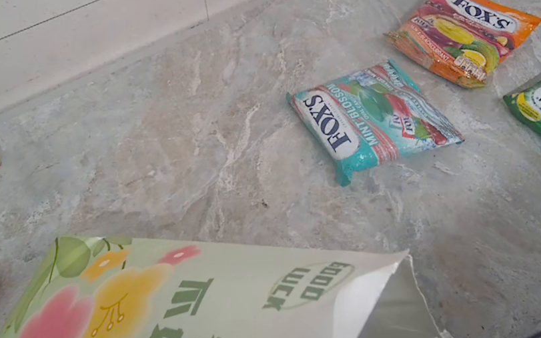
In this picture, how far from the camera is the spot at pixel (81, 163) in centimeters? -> Approx. 48.8 cm.
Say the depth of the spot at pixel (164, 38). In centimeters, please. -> Approx. 62.7 cm.
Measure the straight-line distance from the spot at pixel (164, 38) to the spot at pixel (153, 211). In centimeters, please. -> Approx. 27.9 cm.
